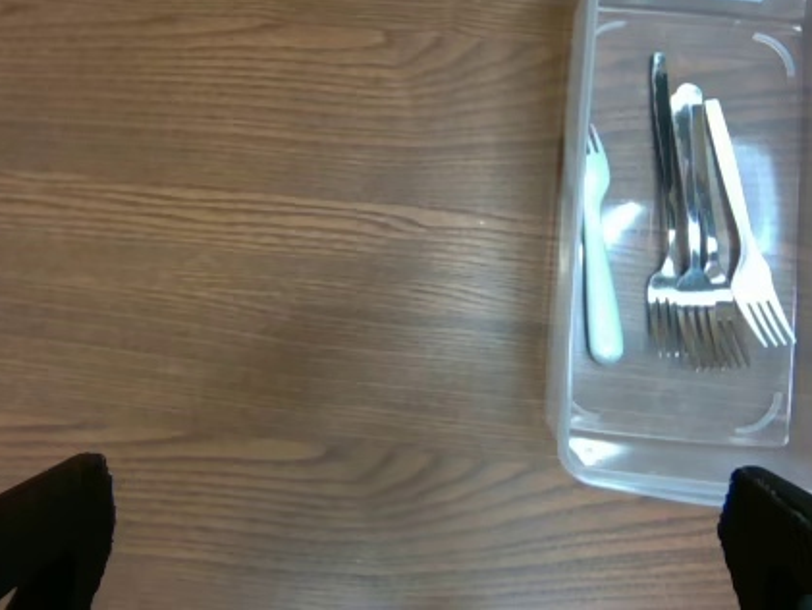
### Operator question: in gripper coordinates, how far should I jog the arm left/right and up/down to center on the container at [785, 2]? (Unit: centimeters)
24.1 cm to the right / 4.7 cm up

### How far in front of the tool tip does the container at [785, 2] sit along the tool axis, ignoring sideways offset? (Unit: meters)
0.375 m

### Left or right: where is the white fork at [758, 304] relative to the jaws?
right

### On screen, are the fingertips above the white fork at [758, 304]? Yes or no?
no

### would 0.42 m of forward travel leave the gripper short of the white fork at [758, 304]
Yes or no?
no

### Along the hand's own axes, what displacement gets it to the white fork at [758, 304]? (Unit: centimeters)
22.0 cm to the right / 13.0 cm down / 28.4 cm forward

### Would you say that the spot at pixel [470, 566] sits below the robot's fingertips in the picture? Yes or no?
yes

